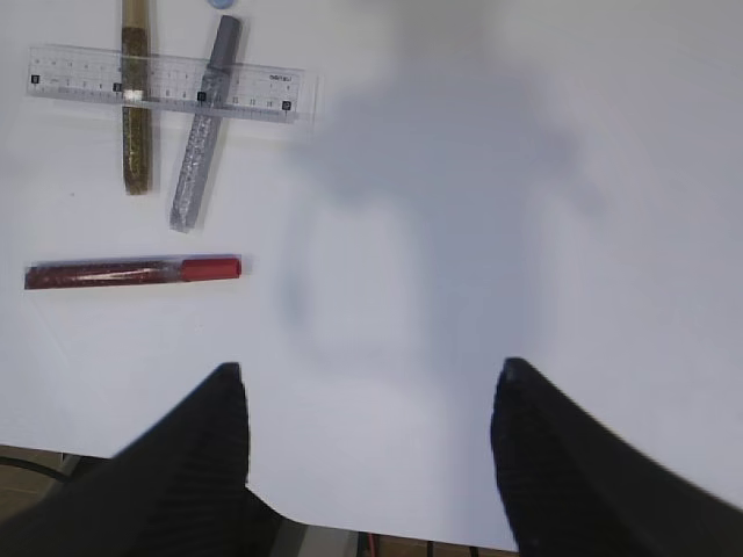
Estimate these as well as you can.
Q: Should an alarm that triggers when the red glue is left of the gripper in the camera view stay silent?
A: No
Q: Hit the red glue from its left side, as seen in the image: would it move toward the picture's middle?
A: Yes
